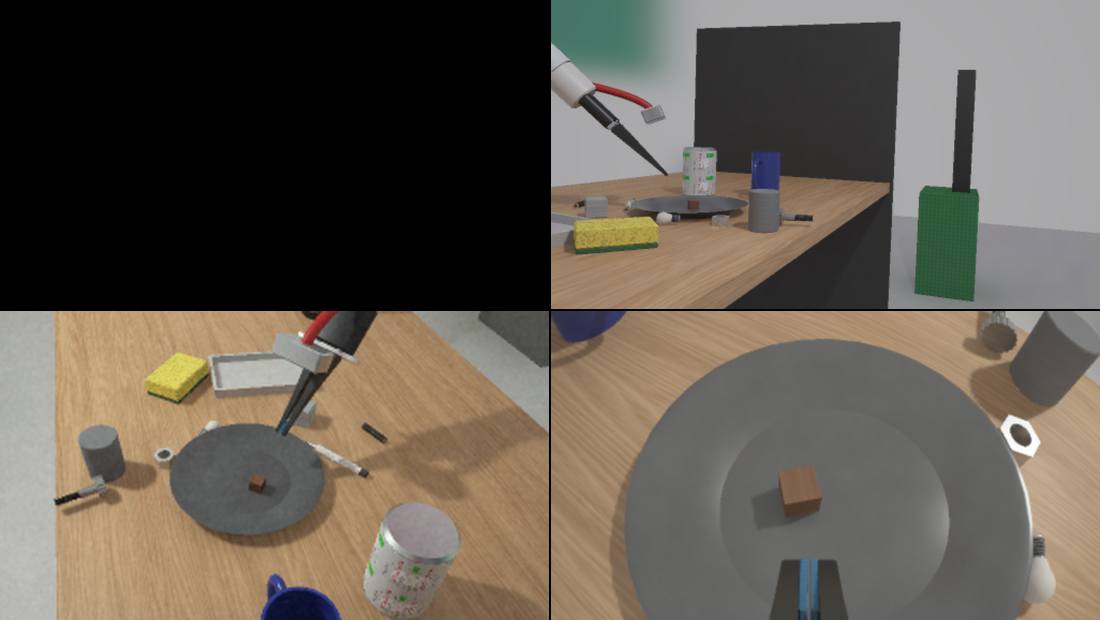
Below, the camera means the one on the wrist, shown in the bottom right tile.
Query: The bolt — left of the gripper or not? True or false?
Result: False.
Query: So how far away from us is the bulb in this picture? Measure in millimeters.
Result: About 145 millimetres.
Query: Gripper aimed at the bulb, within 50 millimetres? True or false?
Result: False.
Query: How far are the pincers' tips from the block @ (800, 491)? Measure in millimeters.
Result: About 63 millimetres.
